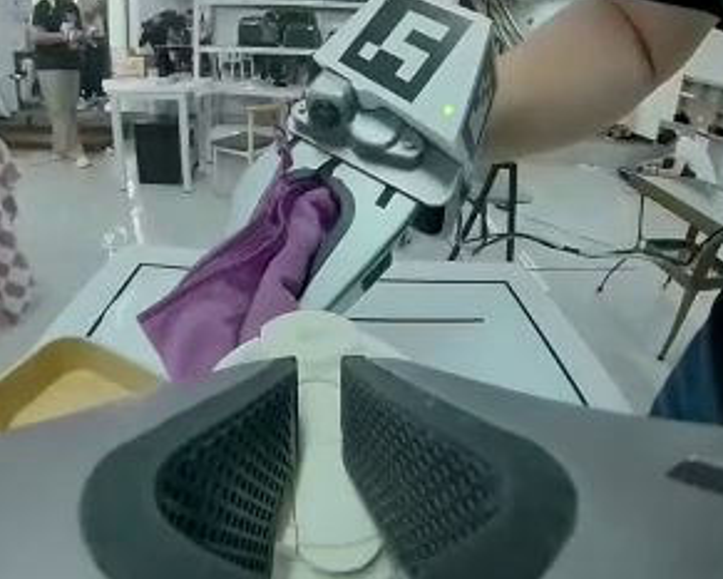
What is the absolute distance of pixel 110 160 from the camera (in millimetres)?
2945

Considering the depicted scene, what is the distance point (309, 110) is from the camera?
0.613 ft

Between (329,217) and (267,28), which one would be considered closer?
(329,217)

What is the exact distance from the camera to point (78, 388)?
301 mm

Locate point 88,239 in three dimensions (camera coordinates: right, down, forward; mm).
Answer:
(-1608, -216, 1895)

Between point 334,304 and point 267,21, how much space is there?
11.885 ft

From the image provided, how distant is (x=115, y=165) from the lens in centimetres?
284.5

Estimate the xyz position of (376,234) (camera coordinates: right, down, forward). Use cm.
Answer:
(0.8, -2.7, 18.6)

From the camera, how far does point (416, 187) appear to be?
0.186m

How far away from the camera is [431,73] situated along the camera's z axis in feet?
0.525

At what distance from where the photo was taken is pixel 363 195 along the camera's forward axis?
0.193 m

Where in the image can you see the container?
[321, 406]

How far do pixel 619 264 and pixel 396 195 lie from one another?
2783 millimetres

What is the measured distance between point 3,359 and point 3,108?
4.433m

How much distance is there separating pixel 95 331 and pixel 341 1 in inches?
135.17

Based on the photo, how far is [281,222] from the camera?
0.577 ft

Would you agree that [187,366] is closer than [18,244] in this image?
Yes

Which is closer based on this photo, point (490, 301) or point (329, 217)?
point (329, 217)
